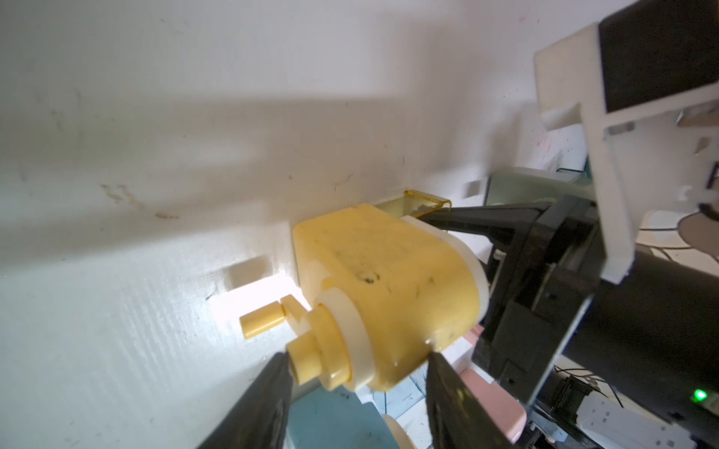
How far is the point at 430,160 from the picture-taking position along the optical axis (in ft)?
0.60

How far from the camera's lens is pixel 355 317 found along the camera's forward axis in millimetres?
84

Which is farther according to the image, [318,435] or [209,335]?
[318,435]

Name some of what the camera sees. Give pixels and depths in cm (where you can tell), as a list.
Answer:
- sharpener [389, 280]: 9.2 cm
- small green light [698, 396]

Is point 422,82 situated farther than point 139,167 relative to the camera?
Yes

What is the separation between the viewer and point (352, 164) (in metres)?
0.15

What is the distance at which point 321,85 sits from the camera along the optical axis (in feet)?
0.40

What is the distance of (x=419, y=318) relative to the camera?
8.8cm

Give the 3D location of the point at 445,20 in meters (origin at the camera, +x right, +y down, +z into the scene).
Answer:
(0.053, -0.116, 0.152)

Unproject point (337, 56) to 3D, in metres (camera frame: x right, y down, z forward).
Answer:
(-0.010, -0.076, 0.121)

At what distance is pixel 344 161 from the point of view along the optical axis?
14.2cm

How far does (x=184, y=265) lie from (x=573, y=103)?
188mm

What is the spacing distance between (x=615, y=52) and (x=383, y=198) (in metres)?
0.12

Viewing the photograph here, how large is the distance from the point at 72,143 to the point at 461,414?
0.466 ft

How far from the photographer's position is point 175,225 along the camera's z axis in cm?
10.7

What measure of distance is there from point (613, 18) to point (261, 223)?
0.17 metres

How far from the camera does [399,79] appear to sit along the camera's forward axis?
14.5 cm

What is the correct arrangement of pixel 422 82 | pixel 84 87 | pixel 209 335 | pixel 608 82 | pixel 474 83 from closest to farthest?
pixel 84 87
pixel 608 82
pixel 209 335
pixel 422 82
pixel 474 83
